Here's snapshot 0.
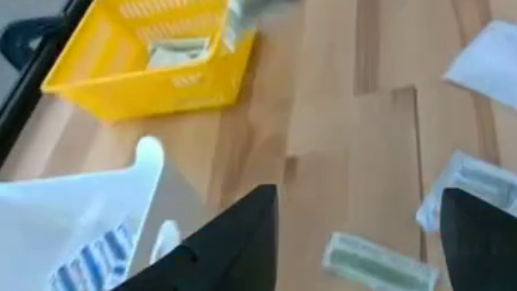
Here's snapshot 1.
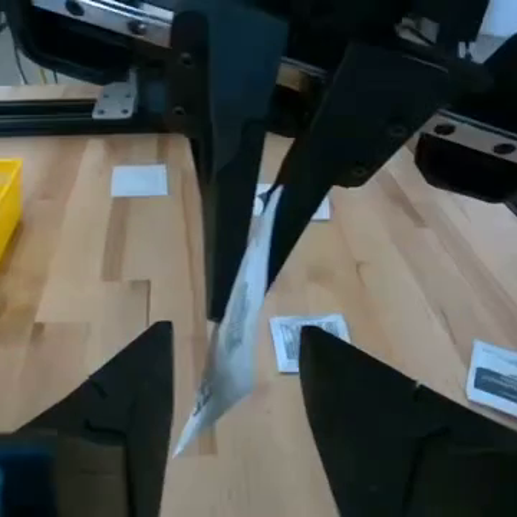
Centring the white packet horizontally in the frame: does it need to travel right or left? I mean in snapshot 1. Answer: left
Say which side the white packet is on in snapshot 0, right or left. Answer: right
